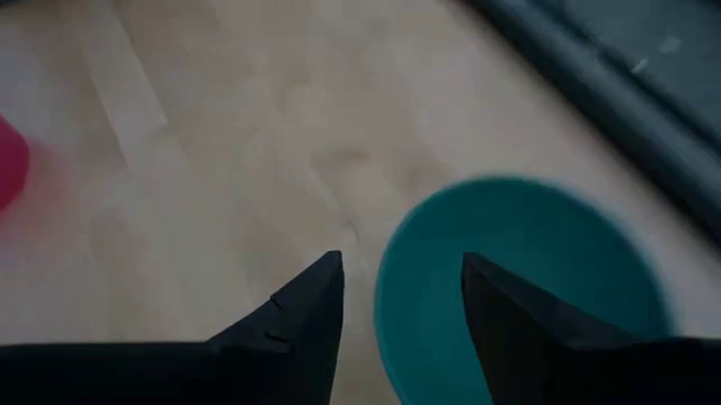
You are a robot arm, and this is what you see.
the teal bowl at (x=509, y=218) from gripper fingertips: 6.1 inches
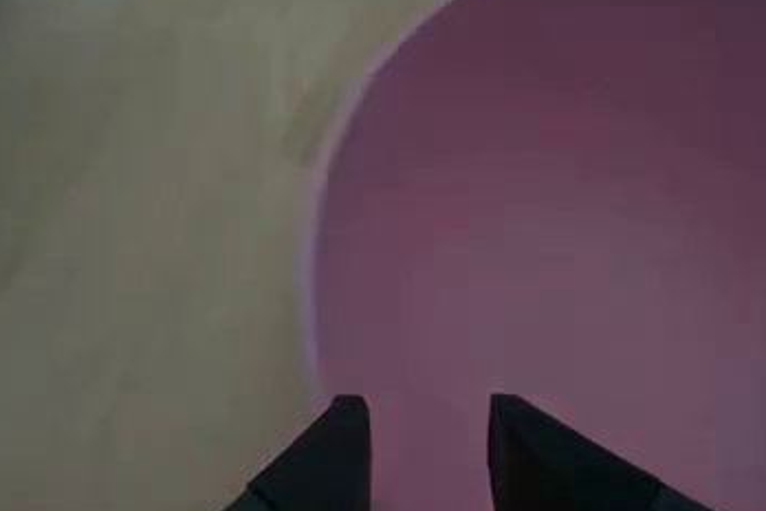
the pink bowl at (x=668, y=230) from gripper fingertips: 4.6 inches
